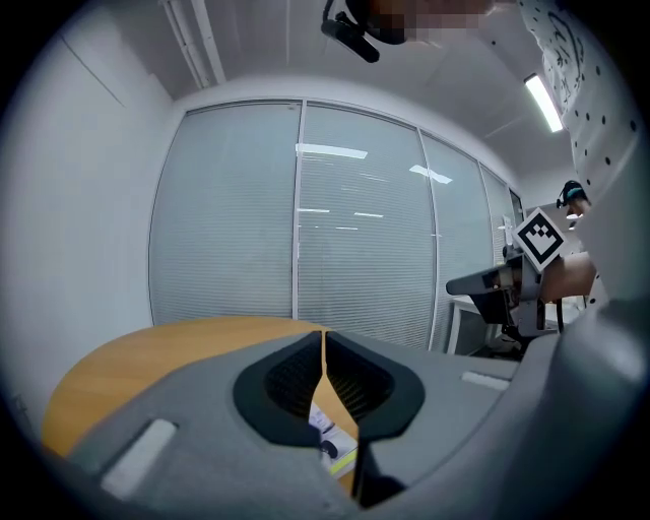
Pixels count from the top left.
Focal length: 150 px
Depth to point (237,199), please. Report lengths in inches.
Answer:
It's roughly 34 inches from the lens.
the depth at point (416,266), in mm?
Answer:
It's 1079 millimeters away.
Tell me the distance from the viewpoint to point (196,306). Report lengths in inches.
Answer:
Roughly 31 inches from the viewpoint.
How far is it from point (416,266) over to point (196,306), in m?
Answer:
~1.58 meters
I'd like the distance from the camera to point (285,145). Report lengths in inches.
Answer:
Estimated at 37 inches.
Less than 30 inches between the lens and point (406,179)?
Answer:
No
